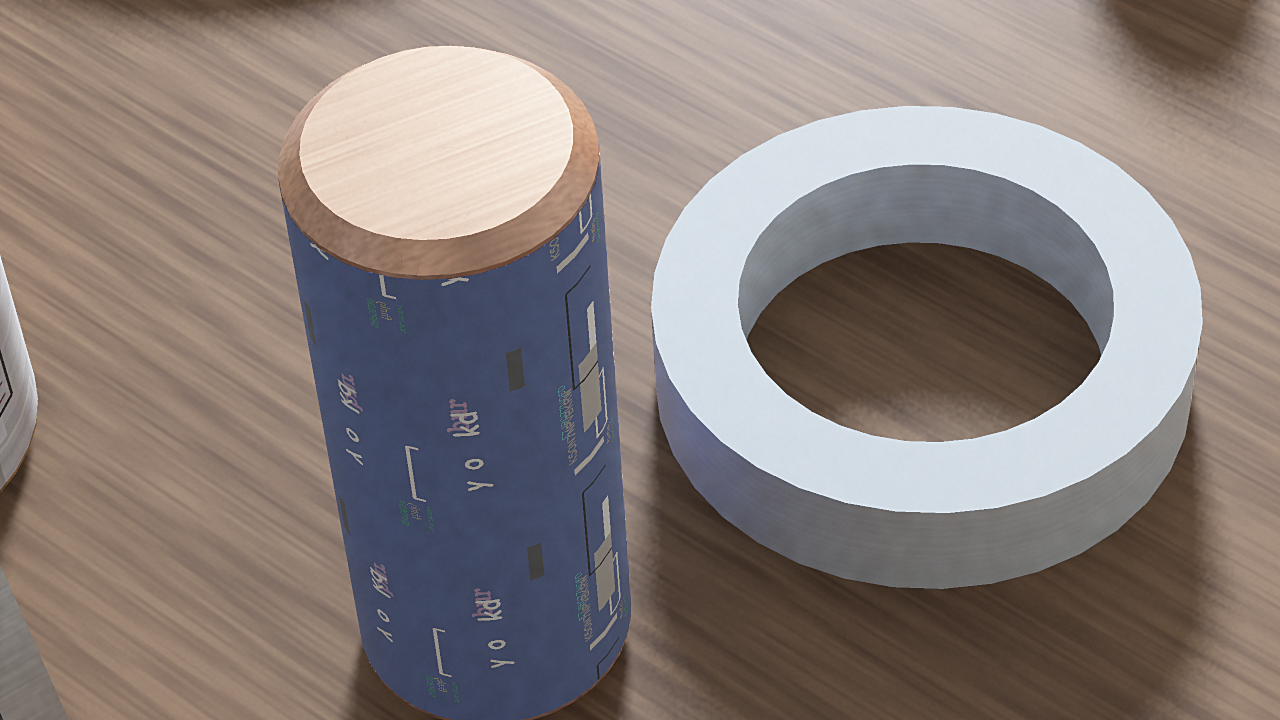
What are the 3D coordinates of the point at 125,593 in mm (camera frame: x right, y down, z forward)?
(-102, 46, 621)

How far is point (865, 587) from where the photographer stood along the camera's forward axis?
2.018 ft

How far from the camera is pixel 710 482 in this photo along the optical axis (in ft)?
2.049

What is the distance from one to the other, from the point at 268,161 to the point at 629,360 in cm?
10.2

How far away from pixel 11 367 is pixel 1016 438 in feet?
0.658

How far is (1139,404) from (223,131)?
223 mm

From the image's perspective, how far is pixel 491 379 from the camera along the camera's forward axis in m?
0.518

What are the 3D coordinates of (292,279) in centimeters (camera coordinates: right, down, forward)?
(-7.5, -1.7, 67.6)

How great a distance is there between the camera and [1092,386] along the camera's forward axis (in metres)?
0.615

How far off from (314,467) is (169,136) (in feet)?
0.346

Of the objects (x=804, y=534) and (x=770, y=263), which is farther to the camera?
(x=770, y=263)

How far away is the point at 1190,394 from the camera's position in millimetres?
626

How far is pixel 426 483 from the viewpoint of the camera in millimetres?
538

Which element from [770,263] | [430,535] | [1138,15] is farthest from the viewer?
[1138,15]

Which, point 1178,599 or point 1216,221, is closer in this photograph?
point 1178,599

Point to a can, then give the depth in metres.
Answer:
(465, 375), 0.516 metres

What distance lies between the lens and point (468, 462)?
533 mm

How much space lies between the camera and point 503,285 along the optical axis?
50.2 cm
